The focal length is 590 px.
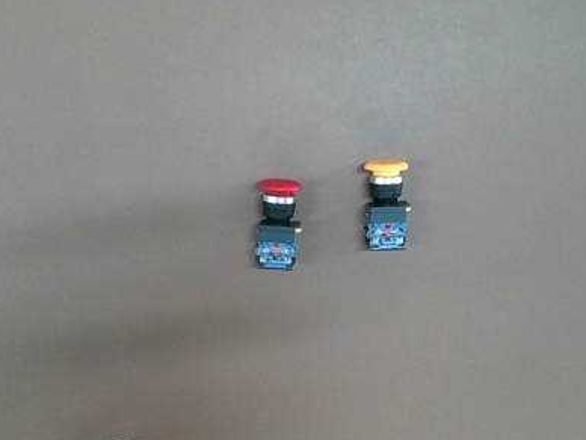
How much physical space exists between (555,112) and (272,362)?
348 mm

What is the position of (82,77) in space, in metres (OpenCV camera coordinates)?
(-0.182, -0.122, 0.524)

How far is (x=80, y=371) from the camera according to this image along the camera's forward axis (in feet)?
1.838

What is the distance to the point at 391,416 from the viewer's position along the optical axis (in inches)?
22.36

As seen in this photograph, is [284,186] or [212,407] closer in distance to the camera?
[284,186]

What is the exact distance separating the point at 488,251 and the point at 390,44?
0.208 m

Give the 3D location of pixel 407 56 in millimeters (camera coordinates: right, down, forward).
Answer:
(100, -141, 521)

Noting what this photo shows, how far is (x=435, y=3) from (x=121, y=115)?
0.289 meters

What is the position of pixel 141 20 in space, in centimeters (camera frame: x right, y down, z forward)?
(-12.9, -16.8, 51.7)

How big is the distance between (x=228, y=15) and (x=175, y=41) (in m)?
0.050

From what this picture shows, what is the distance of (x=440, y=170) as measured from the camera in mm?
535

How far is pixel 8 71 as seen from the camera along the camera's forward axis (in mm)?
523

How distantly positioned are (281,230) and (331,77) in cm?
14.0

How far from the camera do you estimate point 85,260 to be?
1.791 feet

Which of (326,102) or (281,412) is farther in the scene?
(281,412)

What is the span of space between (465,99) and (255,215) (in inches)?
8.44

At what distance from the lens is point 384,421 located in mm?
568

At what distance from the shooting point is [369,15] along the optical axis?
517mm

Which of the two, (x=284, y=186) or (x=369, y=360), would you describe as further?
(x=369, y=360)

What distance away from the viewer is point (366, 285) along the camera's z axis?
550 mm

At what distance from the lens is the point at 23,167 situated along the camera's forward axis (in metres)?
0.534
